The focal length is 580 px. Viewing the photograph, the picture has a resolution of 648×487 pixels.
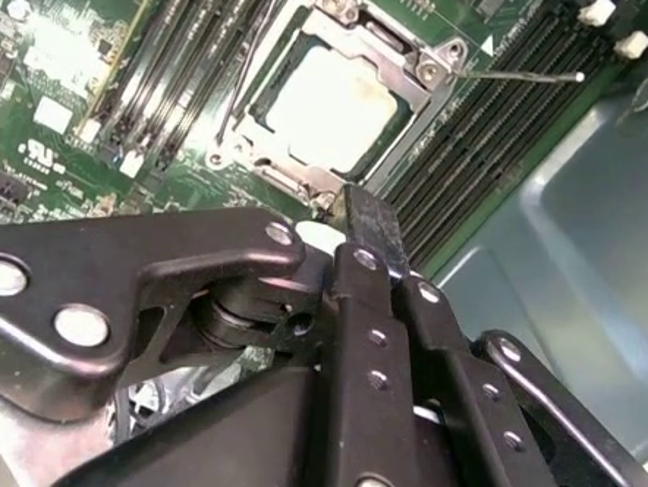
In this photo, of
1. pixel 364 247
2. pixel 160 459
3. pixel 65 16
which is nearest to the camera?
pixel 160 459

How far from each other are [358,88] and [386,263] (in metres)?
0.121

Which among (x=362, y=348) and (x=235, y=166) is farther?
(x=235, y=166)

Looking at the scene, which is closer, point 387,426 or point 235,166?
point 387,426

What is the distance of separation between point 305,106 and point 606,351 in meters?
0.141

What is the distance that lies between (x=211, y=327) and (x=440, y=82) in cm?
16.9

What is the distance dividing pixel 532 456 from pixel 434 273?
0.675 feet

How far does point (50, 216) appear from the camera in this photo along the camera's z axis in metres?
0.266

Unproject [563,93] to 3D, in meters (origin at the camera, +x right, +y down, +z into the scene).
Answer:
(0.099, -0.062, 0.244)

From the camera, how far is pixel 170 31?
224mm

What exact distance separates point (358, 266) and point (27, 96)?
188 mm

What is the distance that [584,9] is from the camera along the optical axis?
0.714ft

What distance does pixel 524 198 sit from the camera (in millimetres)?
261

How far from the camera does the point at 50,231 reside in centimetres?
8.2

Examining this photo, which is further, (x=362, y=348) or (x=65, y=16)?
(x=65, y=16)

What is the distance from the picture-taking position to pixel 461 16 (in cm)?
22.9

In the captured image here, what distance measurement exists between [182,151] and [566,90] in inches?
6.44

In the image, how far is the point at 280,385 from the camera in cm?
8.3

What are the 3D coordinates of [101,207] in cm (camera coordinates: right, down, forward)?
(-10.1, -1.6, 26.4)

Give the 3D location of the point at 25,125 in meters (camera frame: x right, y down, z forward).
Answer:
(-0.126, -0.050, 0.244)

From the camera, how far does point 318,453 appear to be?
0.068 metres

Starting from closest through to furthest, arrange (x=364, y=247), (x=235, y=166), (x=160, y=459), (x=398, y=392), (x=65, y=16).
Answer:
(x=160, y=459) < (x=398, y=392) < (x=364, y=247) < (x=65, y=16) < (x=235, y=166)

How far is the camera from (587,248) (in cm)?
21.5
